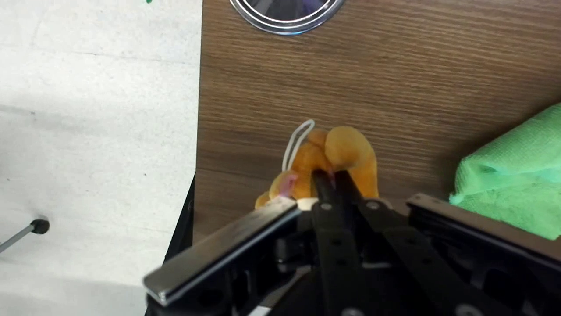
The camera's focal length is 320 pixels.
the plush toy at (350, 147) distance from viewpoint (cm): 16.6
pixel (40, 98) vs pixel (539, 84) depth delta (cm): 83.2
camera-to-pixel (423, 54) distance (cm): 23.2
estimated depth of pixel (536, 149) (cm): 22.2
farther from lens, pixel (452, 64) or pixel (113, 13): pixel (113, 13)
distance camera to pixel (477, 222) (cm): 11.1
